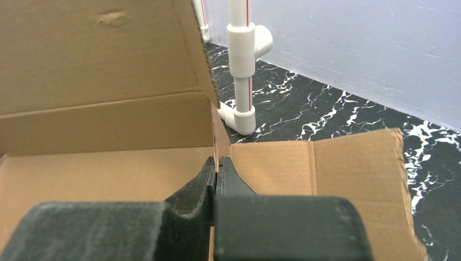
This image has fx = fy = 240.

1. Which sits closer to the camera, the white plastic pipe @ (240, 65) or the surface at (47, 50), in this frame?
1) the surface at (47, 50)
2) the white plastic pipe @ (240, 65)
1)
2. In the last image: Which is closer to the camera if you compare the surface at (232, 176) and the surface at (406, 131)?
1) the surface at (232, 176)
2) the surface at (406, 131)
1)
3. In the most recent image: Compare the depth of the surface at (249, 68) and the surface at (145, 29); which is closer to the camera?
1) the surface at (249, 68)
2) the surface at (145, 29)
2)
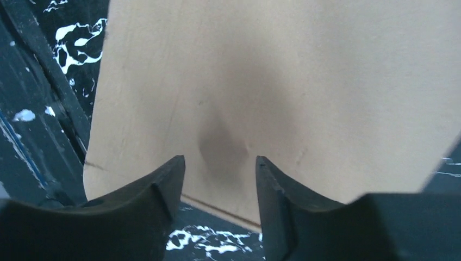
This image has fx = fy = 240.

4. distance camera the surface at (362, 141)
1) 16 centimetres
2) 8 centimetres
1)
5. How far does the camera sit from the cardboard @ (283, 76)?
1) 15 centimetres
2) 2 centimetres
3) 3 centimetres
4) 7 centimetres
1)
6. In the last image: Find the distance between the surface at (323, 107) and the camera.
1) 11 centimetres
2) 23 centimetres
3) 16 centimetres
3)
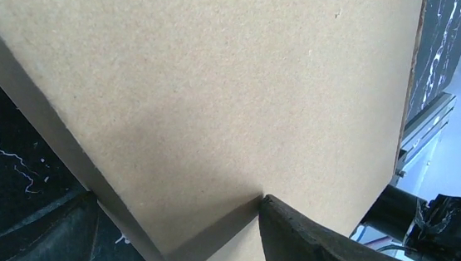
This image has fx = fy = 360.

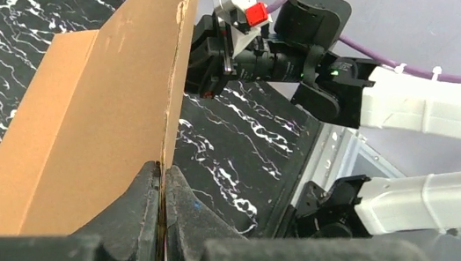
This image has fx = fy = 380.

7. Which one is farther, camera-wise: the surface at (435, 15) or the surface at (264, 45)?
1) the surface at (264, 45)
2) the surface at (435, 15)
2)
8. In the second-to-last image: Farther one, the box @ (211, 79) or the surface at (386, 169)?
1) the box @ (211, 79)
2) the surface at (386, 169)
2)
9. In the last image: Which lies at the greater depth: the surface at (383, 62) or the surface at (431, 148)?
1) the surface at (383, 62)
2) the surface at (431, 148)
2)
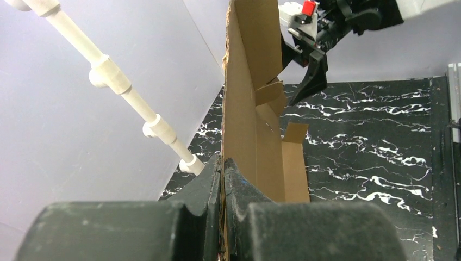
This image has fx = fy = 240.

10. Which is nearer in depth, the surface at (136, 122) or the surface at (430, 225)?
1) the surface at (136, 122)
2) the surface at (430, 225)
2)
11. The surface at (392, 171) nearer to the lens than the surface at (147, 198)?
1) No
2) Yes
2)
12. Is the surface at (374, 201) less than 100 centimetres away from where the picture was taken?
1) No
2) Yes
2)
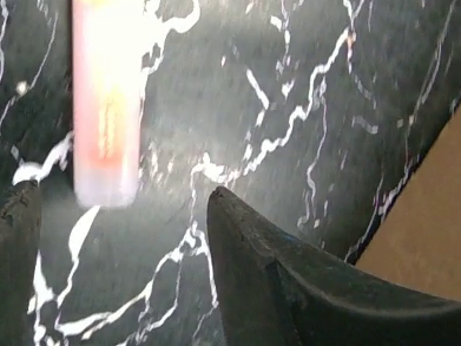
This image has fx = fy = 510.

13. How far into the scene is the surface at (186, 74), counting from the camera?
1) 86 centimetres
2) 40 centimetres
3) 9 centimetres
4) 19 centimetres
4)
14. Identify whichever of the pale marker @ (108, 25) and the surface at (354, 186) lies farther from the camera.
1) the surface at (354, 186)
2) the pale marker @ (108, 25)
1)
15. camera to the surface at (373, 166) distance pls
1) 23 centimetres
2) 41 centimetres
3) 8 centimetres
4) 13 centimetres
1)
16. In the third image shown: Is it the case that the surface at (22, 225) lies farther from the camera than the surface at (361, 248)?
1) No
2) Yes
2)
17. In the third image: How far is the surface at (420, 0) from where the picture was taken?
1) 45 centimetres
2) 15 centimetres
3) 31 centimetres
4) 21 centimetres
4)
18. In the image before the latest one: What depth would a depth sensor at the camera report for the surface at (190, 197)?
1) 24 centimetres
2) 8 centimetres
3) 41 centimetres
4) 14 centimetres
2)
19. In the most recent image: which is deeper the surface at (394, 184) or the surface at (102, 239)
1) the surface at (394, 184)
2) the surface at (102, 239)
1)
